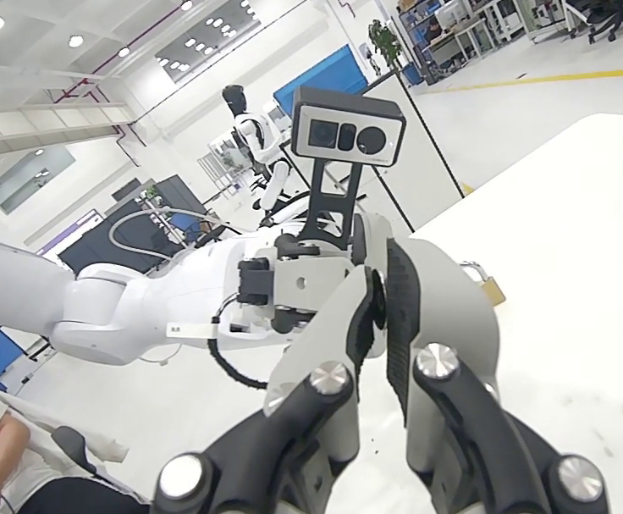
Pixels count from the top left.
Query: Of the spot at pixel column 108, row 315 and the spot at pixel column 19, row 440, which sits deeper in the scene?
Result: Of the spot at pixel column 108, row 315 and the spot at pixel column 19, row 440, the camera is farther from the spot at pixel column 19, row 440.
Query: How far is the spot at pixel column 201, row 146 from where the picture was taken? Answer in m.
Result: In this image, the depth of the spot at pixel column 201, row 146 is roughly 6.739 metres.
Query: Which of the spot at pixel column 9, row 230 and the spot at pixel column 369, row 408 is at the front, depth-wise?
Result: For the spot at pixel column 9, row 230 versus the spot at pixel column 369, row 408, closer to the camera is the spot at pixel column 369, row 408.
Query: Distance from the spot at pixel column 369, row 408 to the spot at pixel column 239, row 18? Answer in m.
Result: The distance from the spot at pixel column 239, row 18 to the spot at pixel column 369, row 408 is 7.049 metres.
